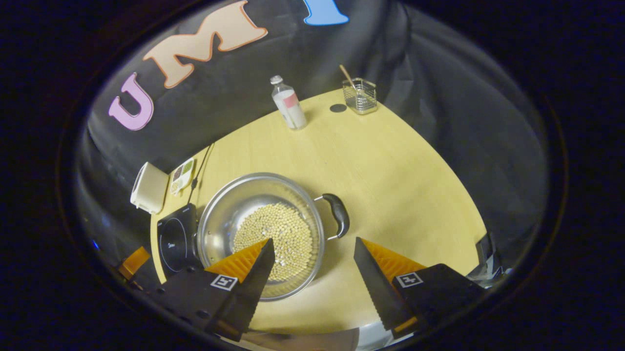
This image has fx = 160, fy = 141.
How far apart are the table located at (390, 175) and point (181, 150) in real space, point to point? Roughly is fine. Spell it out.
seventy-eight centimetres
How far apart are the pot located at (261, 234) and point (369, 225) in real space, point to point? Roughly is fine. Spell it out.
twenty-one centimetres
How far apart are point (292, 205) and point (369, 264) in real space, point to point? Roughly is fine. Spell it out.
twenty-one centimetres
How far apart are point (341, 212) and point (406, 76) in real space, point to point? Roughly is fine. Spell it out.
seventy-seven centimetres
